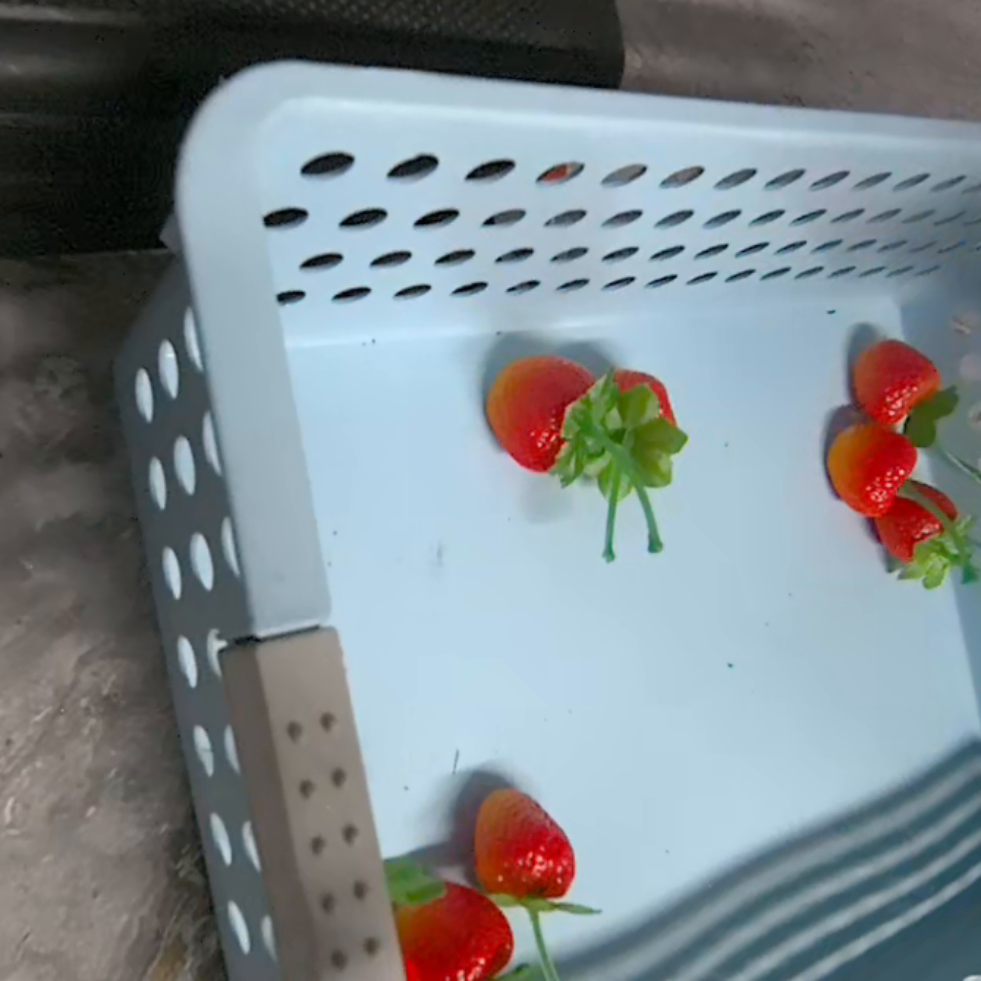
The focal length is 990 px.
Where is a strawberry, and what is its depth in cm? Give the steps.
Location: (540, 386)
Endpoints: (508, 454), (557, 357)
Size in the image = sqrt((557 - 508)**2 + (454 - 357)**2) = 109 px
Actual size ~ 2.4 cm
Distance = focal length * actual size / size in the image = 990 * 2.4 / 109 = 21.8 cm
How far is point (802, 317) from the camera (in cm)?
30.5
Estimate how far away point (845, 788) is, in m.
0.29
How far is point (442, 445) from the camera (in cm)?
23.0
